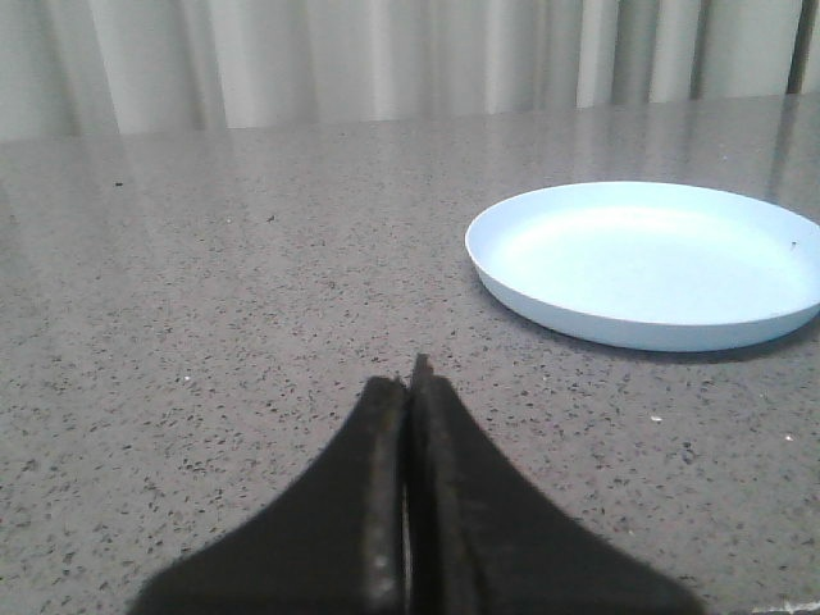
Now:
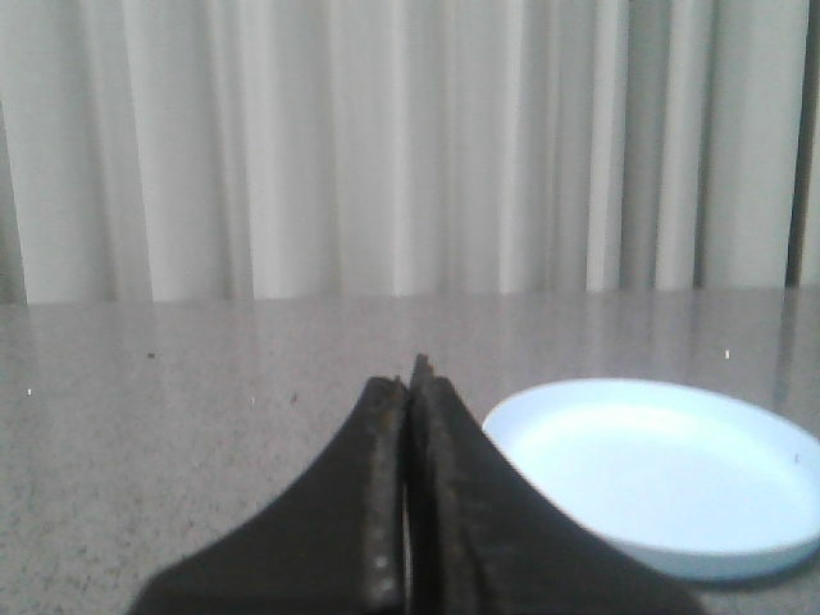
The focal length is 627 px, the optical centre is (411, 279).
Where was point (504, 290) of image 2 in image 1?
[491, 110]
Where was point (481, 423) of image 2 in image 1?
[467, 230]
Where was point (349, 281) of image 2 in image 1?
[325, 106]
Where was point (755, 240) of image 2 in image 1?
[759, 42]
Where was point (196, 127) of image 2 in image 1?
out of view
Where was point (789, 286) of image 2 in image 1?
[791, 94]
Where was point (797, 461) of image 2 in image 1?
[794, 245]
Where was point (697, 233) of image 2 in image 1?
[698, 38]
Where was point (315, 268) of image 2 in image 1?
[288, 93]
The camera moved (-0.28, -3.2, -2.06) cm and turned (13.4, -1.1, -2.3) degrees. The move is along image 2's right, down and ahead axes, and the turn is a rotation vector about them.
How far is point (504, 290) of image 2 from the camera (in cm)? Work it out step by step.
Same point in image 1: (491, 110)
Lens distortion: small
With the camera's turn undone = (491, 110) rotated by (-13.4, 1.1, 2.3) degrees = (504, 264)
Disparity in y = 264 − 290 = -26 px
Pixels from centre = 264 − 279 = -15 px
Depth = (focal length × move down − pixels from centre × move ahead) ÷ disparity = (627 × (-3.2) − (-15) × (-2.06)) ÷ (-26) = (-2006.4 − 30.9) ÷ (-26) = -2037.3 ÷ (-26) = 78.4 cm
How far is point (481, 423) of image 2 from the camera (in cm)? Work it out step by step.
Same point in image 1: (467, 230)
Lens distortion: small
With the camera's turn undone = (467, 230) rotated by (-13.4, 1.1, 2.3) degrees = (479, 380)
Disparity in y = 380 − 423 = -43 px
Pixels from centre = 380 − 279 = 101 px
Depth = (focal length × move down − pixels from centre × move ahead) ÷ disparity = (627 × (-3.2) − 101 × (-2.06)) ÷ (-43) = (-2006.4 − (-208.06)) ÷ (-43) = -1798.34 ÷ (-43) = 41.8 cm
